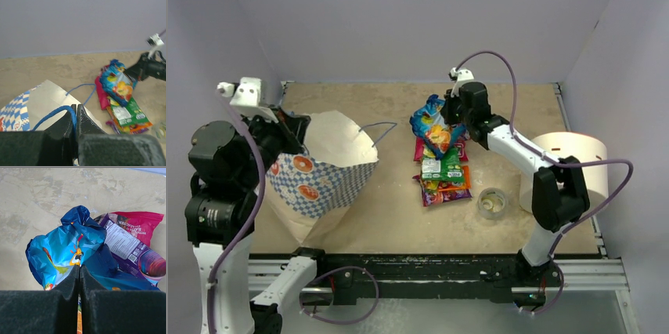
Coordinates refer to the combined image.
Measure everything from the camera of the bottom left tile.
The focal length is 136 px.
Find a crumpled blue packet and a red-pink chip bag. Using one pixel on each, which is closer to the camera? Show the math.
Crumpled blue packet: at (61, 249), depth ≈ 16.9 cm
Red-pink chip bag: at (140, 225), depth ≈ 27.3 cm
Compare the depths: 16.9 < 27.3
Closer: crumpled blue packet
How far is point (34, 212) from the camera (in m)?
0.387
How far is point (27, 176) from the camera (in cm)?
42.0
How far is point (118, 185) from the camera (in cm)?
35.3
